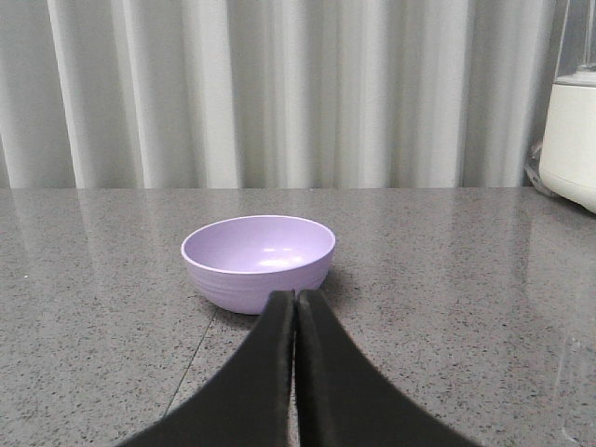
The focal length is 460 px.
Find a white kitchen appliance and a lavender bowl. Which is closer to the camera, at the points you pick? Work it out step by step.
White kitchen appliance: pixel (568, 160), depth ≈ 60.8 cm
Lavender bowl: pixel (240, 258), depth ≈ 45.0 cm
Depths: 45.0 < 60.8
Answer: lavender bowl
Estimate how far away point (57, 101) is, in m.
0.82
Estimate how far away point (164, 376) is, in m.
0.32
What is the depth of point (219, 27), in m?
0.72
